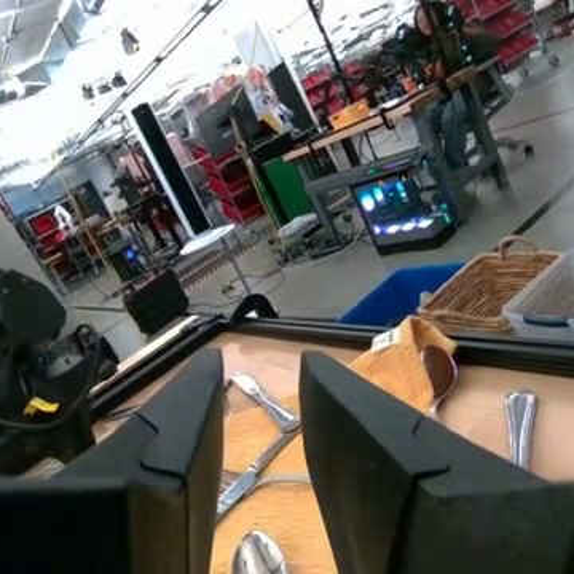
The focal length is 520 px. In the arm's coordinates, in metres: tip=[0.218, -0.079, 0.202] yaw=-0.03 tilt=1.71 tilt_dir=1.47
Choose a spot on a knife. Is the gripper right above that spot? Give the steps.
Knife: at (239, 488)
Spot straight below the gripper: below the image
Gap right in the image ≈ -0.089 m
Gap up in the image ≈ 0.278 m
Image right, in the arm's axes = (cos(yaw), sin(yaw)) = (cos(-0.03), sin(-0.03)) = (1.000, -0.030)
Image up, in the arm's axes = (-sin(yaw), cos(yaw)) = (0.030, 1.000)
Move = gap right × image right + gap up × image up = -0.089 × (1.000, -0.030) + 0.278 × (0.030, 1.000) = (-0.081, 0.281) m
New position = tip + move = (0.218, -0.079) + (-0.081, 0.281) = (0.137, 0.202) m
Distance to move = √((-0.081)² + 0.281²) = 0.292 m
Lined up (within 0.02 m)? 0.292 ≥ 0.02, so no
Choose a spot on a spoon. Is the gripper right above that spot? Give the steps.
Spoon: at (265, 549)
Spot straight below the gripper: below the image
Gap right in the image ≈ -0.073 m
Gap up in the image ≈ 0.194 m
Image right, in the arm's axes = (cos(yaw), sin(yaw)) = (cos(-0.03), sin(-0.03)) = (1.000, -0.030)
Image up, in the arm's axes = (-sin(yaw), cos(yaw)) = (0.030, 1.000)
Move = gap right × image right + gap up × image up = -0.073 × (1.000, -0.030) + 0.194 × (0.030, 1.000) = (-0.067, 0.196) m
New position = tip + move = (0.218, -0.079) + (-0.067, 0.196) = (0.151, 0.117) m
Distance to move = √((-0.067)² + 0.196²) = 0.207 m
Lined up (within 0.02 m)? 0.207 ≥ 0.02, so no
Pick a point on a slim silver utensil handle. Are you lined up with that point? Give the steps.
Slim silver utensil handle: at (520, 404)
Spot straight below the gripper: below the image
Gap right in the image ≈ 0.129 m
Gap up in the image ≈ 0.243 m
Image right, in the arm's axes = (cos(yaw), sin(yaw)) = (cos(-0.03), sin(-0.03)) = (1.000, -0.030)
Image up, in the arm's axes = (-sin(yaw), cos(yaw)) = (0.030, 1.000)
Move = gap right × image right + gap up × image up = 0.129 × (1.000, -0.030) + 0.243 × (0.030, 1.000) = (0.136, 0.239) m
New position = tip + move = (0.218, -0.079) + (0.136, 0.239) = (0.354, 0.160) m
Distance to move = √(0.136² + 0.239²) = 0.275 m
Lined up (within 0.02 m)? 0.275 ≥ 0.02, so no
